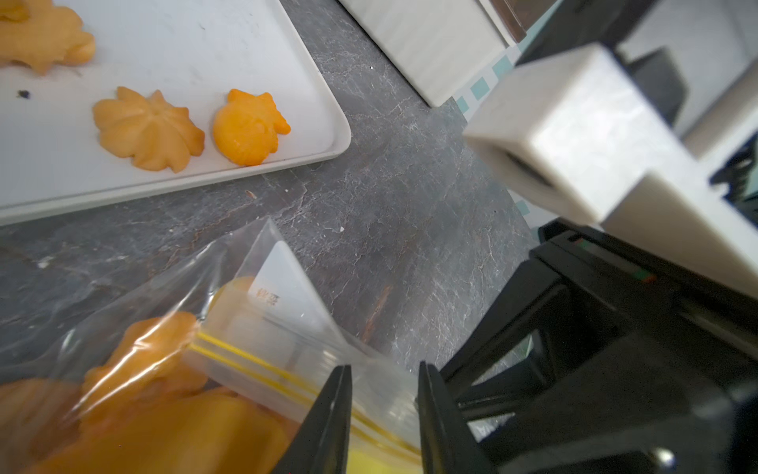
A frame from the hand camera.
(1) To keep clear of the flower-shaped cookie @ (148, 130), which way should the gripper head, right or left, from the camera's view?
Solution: right
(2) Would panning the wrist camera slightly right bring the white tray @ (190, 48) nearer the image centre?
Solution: no
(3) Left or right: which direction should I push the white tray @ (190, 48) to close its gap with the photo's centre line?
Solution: right
